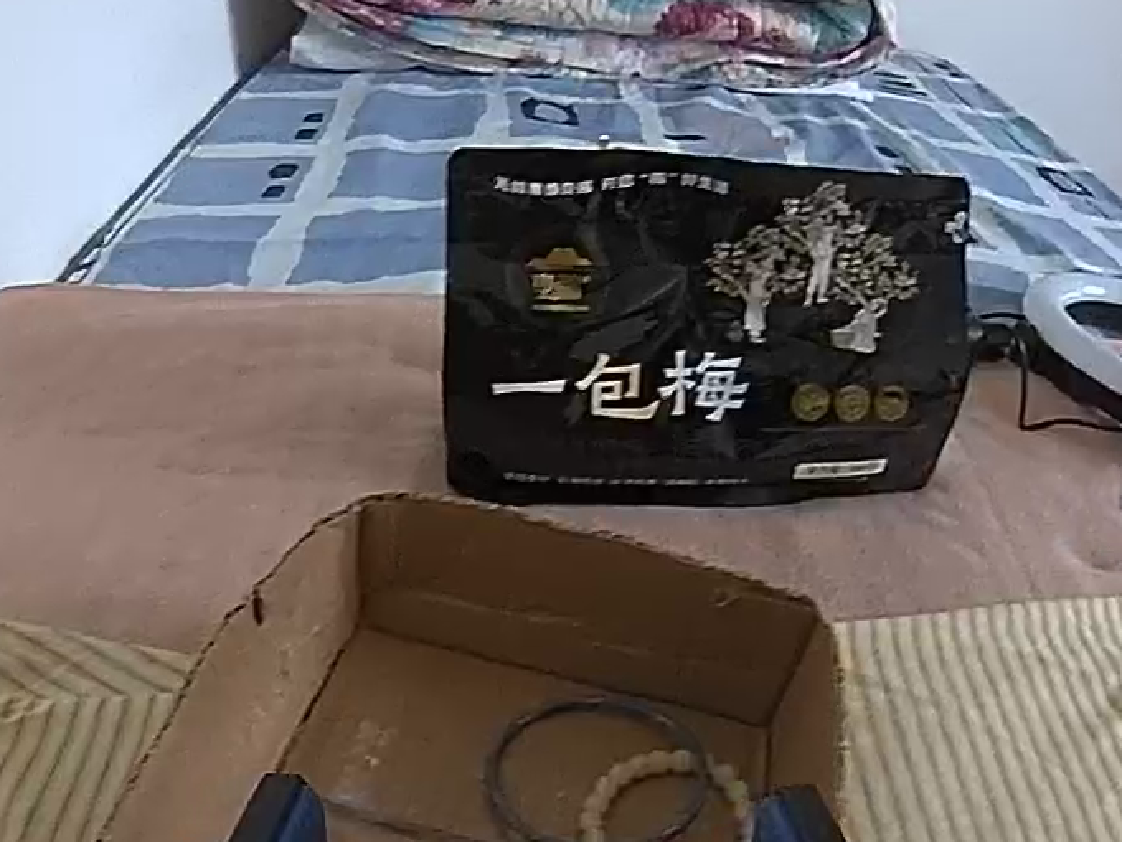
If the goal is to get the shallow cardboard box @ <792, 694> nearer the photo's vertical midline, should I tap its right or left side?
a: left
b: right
b

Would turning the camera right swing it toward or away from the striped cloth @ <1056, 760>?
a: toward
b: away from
a

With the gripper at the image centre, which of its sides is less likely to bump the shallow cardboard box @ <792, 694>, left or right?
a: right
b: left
b

